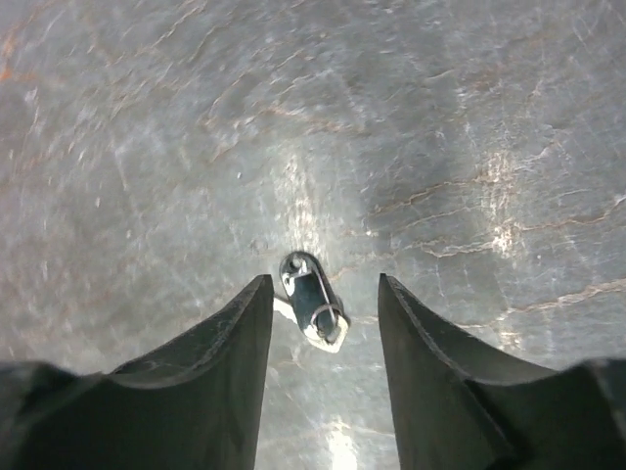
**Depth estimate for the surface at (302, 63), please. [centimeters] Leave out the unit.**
19.9

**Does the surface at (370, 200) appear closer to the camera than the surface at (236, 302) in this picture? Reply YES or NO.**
NO

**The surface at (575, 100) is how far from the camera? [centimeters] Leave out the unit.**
17.2

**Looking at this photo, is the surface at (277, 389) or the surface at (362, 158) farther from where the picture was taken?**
surface at (277, 389)

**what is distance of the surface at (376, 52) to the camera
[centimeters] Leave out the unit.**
18.9

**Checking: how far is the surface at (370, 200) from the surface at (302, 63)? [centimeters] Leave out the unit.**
7.2

